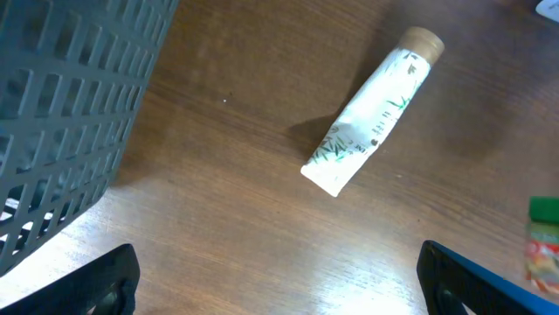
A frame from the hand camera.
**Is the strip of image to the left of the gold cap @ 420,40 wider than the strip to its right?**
Yes.

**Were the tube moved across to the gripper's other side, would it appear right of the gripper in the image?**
No.

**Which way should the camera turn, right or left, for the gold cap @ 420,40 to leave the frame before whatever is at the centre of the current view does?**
Left.

